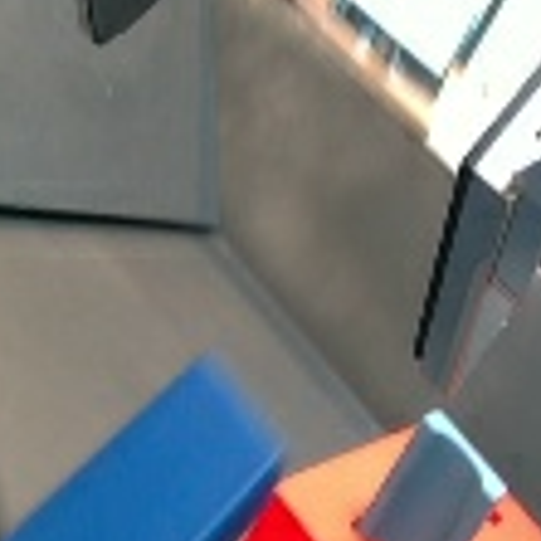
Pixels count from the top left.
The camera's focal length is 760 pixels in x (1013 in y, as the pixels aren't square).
Between the surface at (504, 504) and the surface at (177, 538), the object deeper in the scene is the surface at (504, 504).
Relative to the camera, the surface at (246, 265) sits at a depth of 25 inches.
Measured from the camera, the surface at (382, 343) sits behind the surface at (41, 372) by 9 inches.
The range from the camera to the surface at (358, 148) is 24 inches.
The surface at (41, 372) lies at a distance from the surface at (324, 397) of about 10 inches.
A straight line from the surface at (246, 265) to the surface at (504, 504) would be 10 inches long.
The surface at (324, 397) appears at a camera distance of 22 inches.
